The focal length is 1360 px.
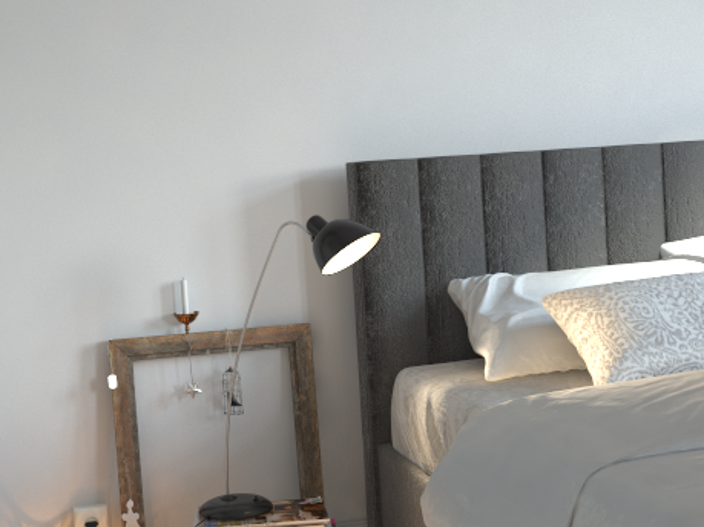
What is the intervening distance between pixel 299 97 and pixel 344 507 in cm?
111

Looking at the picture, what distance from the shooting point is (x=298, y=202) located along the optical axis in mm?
3590

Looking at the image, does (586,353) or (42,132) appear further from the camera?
(42,132)

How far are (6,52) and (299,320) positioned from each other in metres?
1.02

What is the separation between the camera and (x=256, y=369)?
359 cm

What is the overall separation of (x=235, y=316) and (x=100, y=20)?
0.84m

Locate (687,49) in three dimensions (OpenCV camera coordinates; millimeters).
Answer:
(935, -596, 3809)

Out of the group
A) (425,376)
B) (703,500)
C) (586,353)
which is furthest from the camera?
(425,376)

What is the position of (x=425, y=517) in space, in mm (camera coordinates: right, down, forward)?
(143, 495, 2662)

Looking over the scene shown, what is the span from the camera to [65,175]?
3449 millimetres

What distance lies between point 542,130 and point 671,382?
124 cm

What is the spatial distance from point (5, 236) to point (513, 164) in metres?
1.32

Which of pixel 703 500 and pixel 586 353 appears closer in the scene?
pixel 703 500

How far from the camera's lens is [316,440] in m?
3.58

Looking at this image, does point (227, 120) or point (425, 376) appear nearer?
point (425, 376)

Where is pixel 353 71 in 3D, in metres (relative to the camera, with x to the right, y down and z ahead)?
(0.00, -0.51, 3.60)

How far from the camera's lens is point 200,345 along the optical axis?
3.52 meters

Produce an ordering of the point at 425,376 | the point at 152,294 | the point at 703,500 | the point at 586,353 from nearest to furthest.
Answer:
the point at 703,500 → the point at 586,353 → the point at 425,376 → the point at 152,294

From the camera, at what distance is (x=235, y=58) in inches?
139

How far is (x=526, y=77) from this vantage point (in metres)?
3.71

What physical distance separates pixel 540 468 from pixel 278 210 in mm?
1401

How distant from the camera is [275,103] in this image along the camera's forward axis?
356 cm

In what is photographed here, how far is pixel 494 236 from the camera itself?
3.54 m
